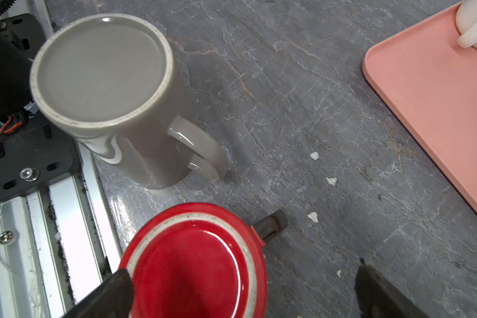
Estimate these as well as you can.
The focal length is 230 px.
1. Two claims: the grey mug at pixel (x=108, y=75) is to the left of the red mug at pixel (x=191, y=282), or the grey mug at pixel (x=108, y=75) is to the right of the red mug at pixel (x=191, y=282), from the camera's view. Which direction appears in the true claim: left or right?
Left
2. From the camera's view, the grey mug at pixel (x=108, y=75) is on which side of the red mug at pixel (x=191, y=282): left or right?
Left
